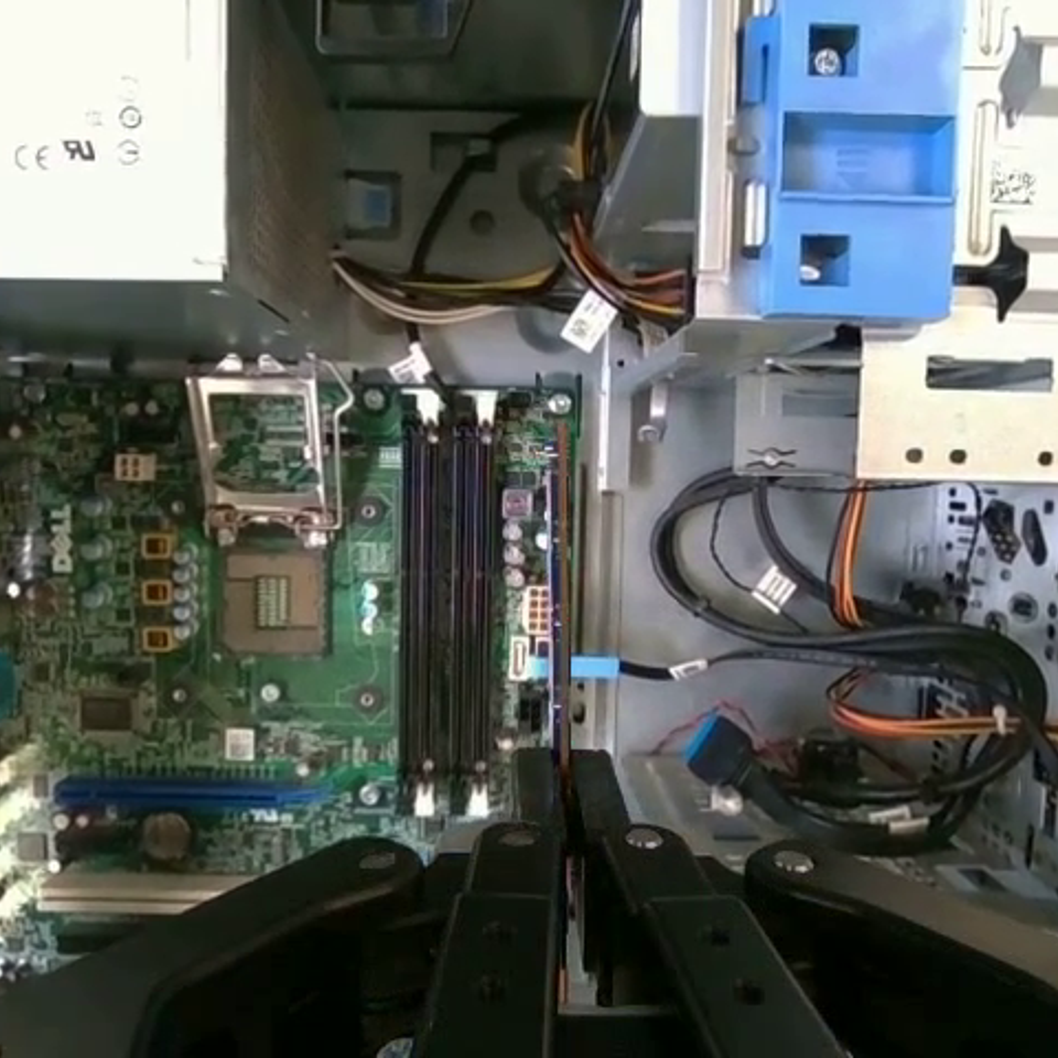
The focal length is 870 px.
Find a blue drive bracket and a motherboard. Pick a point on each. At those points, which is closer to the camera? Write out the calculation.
Blue drive bracket: at (849, 82), depth: about 18.2 cm
Motherboard: at (263, 616), depth: about 34.5 cm
Compare the depths: 18.2 < 34.5
Closer to the camera: blue drive bracket
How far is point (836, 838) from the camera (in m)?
0.27
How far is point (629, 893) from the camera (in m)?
0.10
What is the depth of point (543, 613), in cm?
33.6
